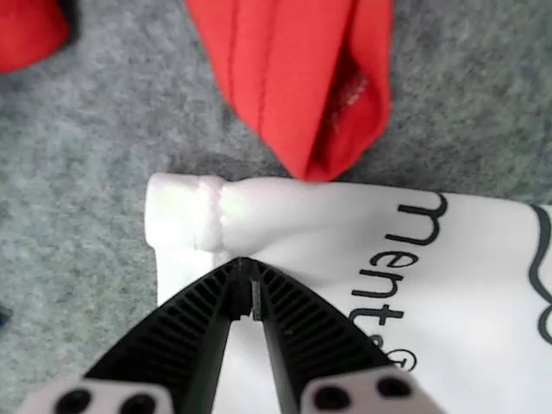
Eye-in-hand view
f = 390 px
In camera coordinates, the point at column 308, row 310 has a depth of 100 mm.
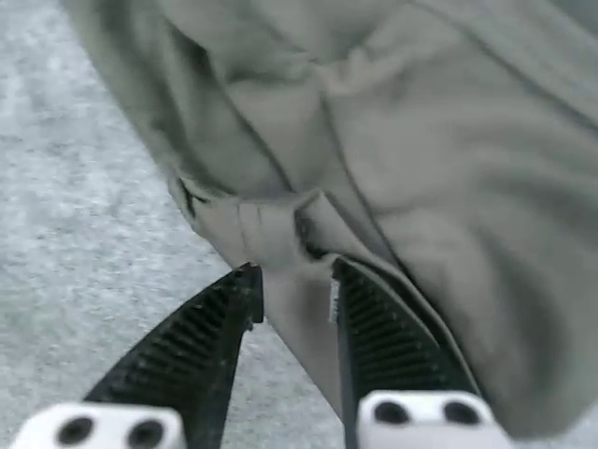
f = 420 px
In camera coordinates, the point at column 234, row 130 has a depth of 143 mm.
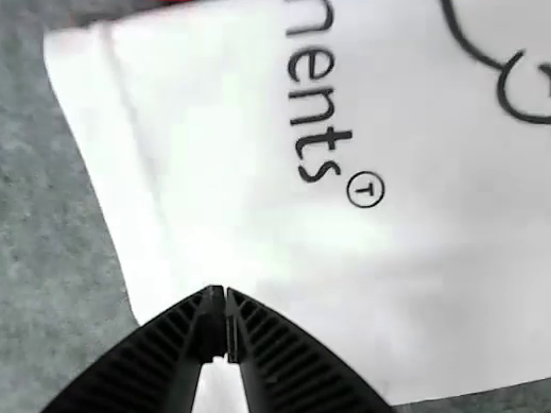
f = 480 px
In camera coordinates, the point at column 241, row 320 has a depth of 110 mm.
